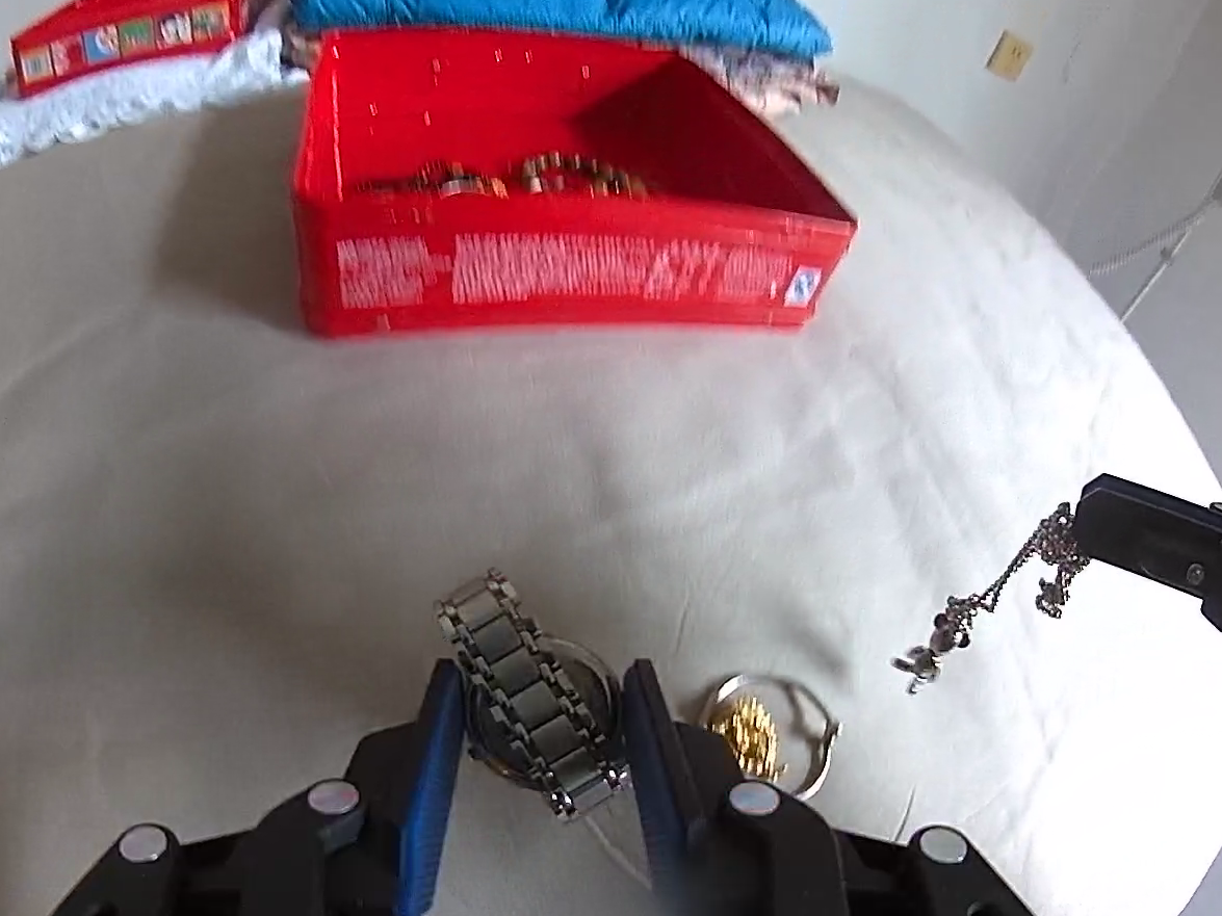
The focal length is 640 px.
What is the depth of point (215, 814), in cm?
15.1
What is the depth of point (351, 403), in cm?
23.0
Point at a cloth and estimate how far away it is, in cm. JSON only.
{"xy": [75, 549], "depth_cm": 18.0}
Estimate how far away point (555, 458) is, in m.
0.232
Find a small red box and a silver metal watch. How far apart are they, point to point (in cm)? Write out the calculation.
Small red box: at (734, 234), depth ≈ 24.1 cm
Silver metal watch: at (543, 699), depth ≈ 11.7 cm
Difference across the image ≈ 17.5 cm
Depth difference = 24.1 − 11.7 = 12.4 cm
Straight-line distance = √(difference across the image² + depth difference²) = √(17.5² + 12.4²) = 21.4 cm
